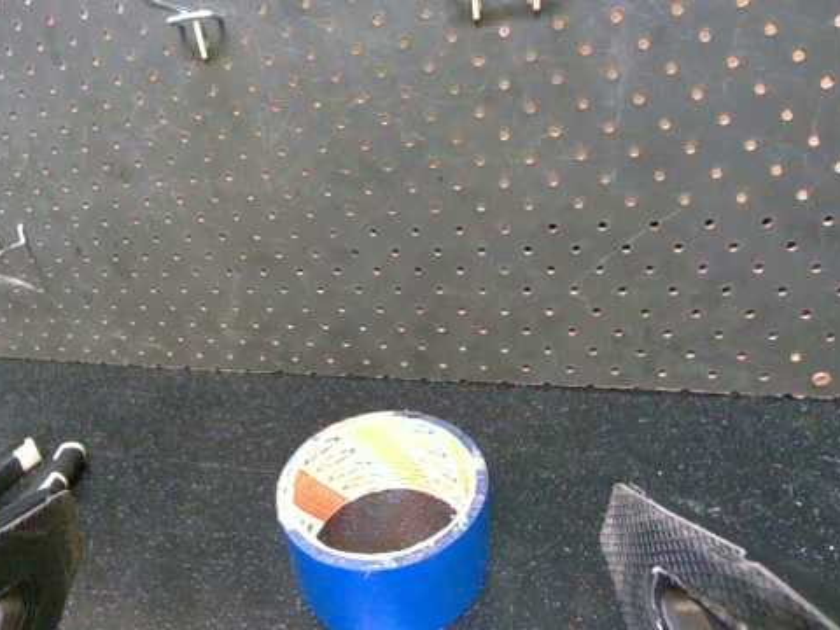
How much more must the gripper move forward for its fingers to be level with the tape roll (centimetres)? -> ~13.3 centimeters
Robot self-check: advance 10 centimeters in gripper direction; still short of the pegboard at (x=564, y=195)? -> yep
By how much, and which way, is the tape roll off to the side of the gripper (centimetres)? -> right by 1.3 centimeters
Which way is the pegboard, left or right of the gripper jaws? -> right
